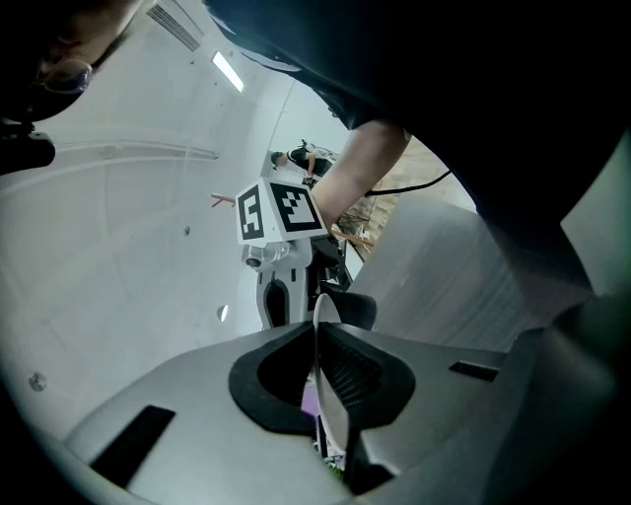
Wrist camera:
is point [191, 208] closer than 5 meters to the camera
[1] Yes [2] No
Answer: 1
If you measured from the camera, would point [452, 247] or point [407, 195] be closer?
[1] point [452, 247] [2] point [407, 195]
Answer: 1
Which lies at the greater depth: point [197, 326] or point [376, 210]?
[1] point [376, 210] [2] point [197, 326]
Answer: 2
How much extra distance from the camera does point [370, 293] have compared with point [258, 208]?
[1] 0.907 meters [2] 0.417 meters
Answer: 2
